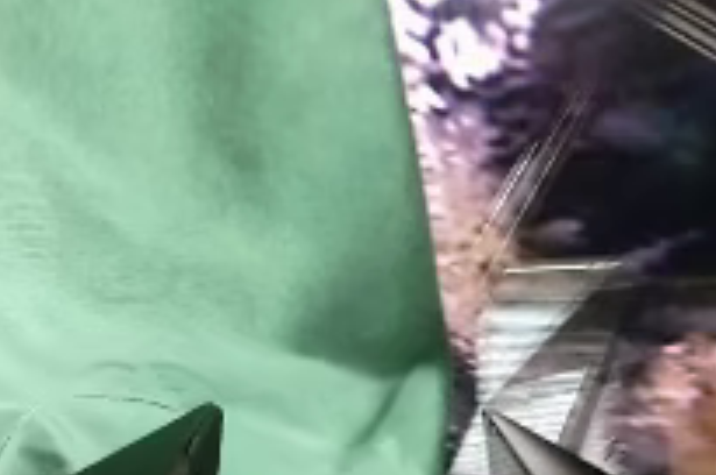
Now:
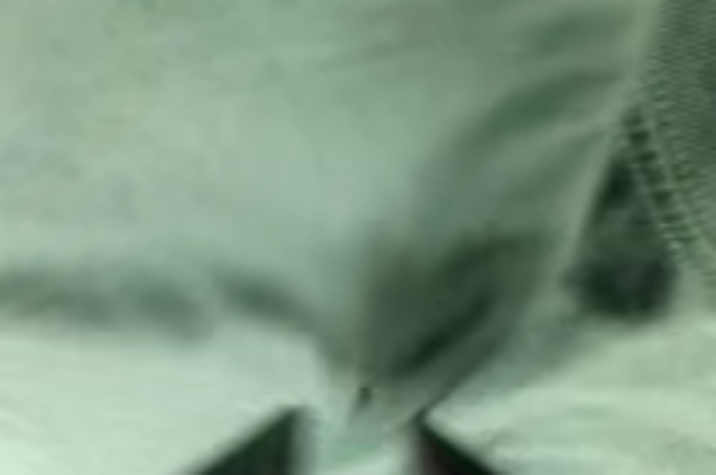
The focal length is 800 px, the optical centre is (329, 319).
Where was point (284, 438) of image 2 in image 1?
on the gripper
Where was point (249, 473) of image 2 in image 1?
on the gripper
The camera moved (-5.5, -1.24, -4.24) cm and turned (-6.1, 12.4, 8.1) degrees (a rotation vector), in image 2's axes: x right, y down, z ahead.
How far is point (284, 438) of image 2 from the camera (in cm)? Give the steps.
Match in image 1: it moves with the camera, so can't triangulate
Depth by eye ≈ 14.7 cm
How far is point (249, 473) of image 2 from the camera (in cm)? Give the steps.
Match in image 1: it moves with the camera, so can't triangulate
Depth by eye ≈ 12.8 cm
